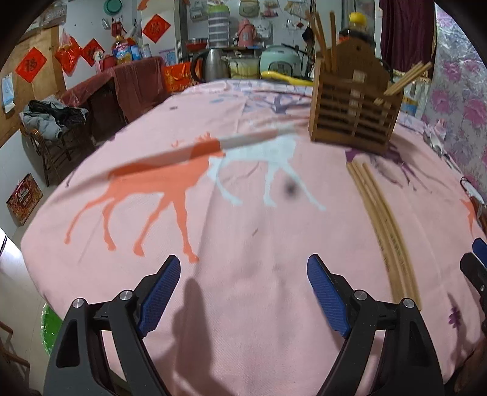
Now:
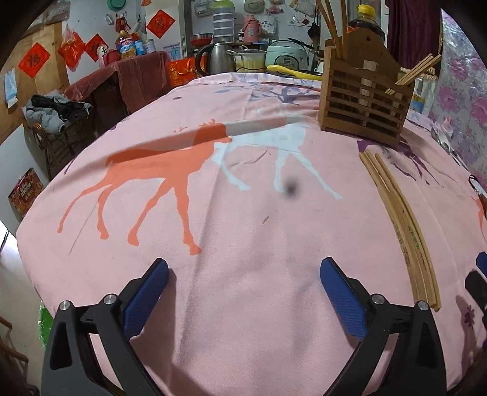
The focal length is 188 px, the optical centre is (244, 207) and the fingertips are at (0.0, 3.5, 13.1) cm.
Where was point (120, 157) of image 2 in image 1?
[121, 171]
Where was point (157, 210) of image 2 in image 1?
[159, 223]
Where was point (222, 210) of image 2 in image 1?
[217, 224]
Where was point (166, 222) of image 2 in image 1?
[168, 234]
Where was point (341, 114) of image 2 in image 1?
[331, 125]
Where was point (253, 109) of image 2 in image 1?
[246, 121]
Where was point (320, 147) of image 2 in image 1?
[308, 159]
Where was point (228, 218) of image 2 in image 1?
[222, 231]
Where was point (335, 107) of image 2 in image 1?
[324, 119]
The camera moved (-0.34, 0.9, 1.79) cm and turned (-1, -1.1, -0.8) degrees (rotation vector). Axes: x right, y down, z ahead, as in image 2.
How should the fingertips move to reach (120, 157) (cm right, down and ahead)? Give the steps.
Same point in image 1: (121, 171)
Lens distortion: too large to triangulate
Estimated depth: about 19.5 cm
Right of the camera: about -15.8 cm
Down from the camera: about -6.4 cm
From the fingertips = (right, down, depth) - fingertips = (-15.8, -6.4, 19.5) - (0.0, 3.5, 13.1) = (-15.8, -9.9, 6.4) cm
Between the fingers? no
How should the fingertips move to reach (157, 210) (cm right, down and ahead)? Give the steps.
Same point in image 1: (159, 223)
Lens distortion: small
With the camera's turn undone = (159, 223) rotated by (1, 1.1, 0.8) degrees = (163, 218)
Parallax in y = 218 - 210 = 8 px, too small to triangulate
Estimated depth: about 14.7 cm
Right of the camera: about -7.4 cm
Down from the camera: about 0.2 cm
From the fingertips = (right, down, depth) - fingertips = (-7.4, 0.2, 14.7) - (0.0, 3.5, 13.1) = (-7.4, -3.3, 1.6) cm
Between the fingers? no
